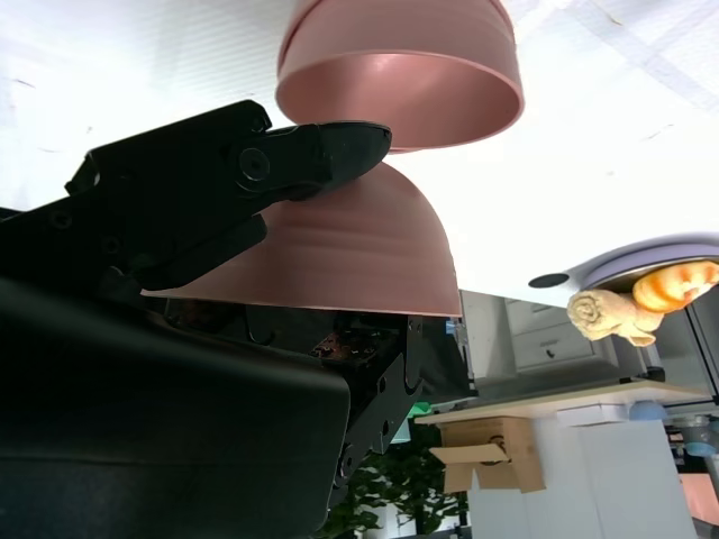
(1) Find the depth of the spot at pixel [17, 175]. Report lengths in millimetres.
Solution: 372mm
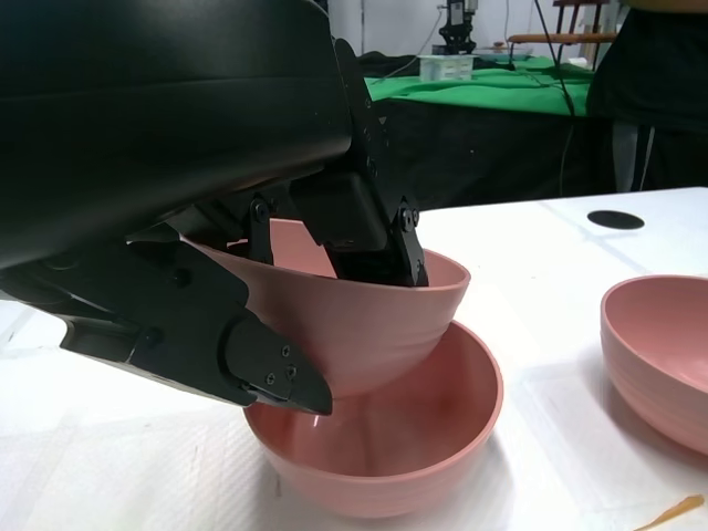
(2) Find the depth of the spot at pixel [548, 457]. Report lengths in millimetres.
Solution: 228mm
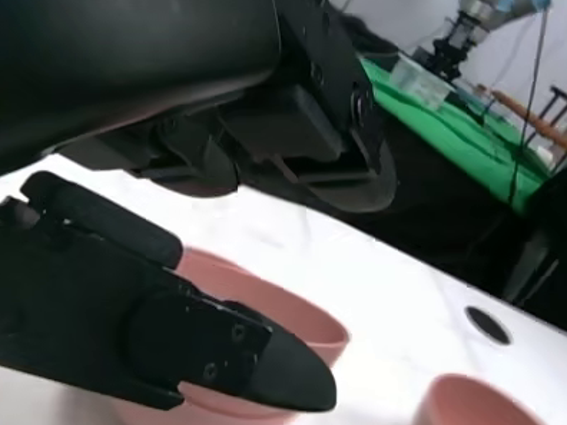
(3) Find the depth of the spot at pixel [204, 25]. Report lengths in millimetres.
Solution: 79mm
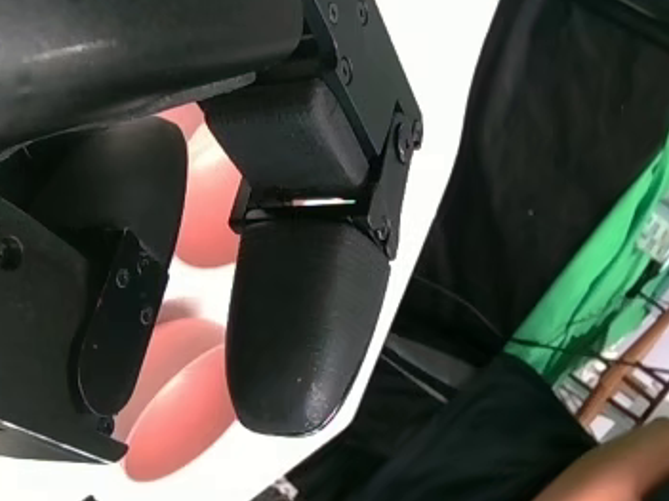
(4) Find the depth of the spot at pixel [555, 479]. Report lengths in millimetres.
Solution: 1044mm
